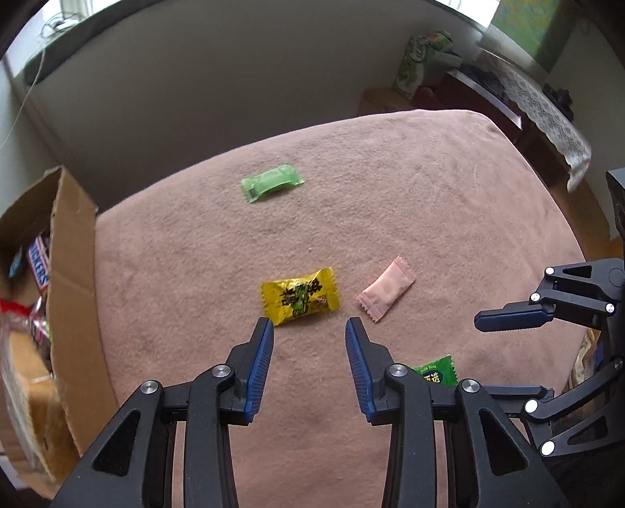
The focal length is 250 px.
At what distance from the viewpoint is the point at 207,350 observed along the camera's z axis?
5.52 inches

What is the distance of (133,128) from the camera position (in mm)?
431

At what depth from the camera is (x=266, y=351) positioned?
0.326 feet

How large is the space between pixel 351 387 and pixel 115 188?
2.534ft

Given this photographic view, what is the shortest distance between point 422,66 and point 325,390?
0.934m

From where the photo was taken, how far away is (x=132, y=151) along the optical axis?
0.482 m

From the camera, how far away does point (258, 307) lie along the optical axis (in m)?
0.156

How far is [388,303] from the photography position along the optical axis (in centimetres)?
16.4

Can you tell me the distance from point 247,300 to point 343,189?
0.118m

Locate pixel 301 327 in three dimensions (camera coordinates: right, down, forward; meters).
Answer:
(-0.007, 0.048, 0.154)

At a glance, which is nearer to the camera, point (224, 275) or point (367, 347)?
point (367, 347)

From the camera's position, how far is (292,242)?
177 millimetres

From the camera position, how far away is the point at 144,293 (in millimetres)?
147

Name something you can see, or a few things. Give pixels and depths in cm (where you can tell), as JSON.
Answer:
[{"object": "yellow sweet", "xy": [300, 296], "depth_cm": 15.2}, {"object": "pink cloth-covered table", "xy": [435, 187], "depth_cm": 21.9}, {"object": "cardboard box", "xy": [72, 275]}, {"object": "wrapped wafer pack", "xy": [22, 375]}, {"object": "pink sweet", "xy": [386, 289], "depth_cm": 16.6}]

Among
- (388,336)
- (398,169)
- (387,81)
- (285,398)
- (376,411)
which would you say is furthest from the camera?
(387,81)

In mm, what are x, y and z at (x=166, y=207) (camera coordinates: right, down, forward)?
(-121, -40, 177)

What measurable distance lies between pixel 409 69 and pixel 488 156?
650mm

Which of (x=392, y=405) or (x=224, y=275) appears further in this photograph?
(x=224, y=275)
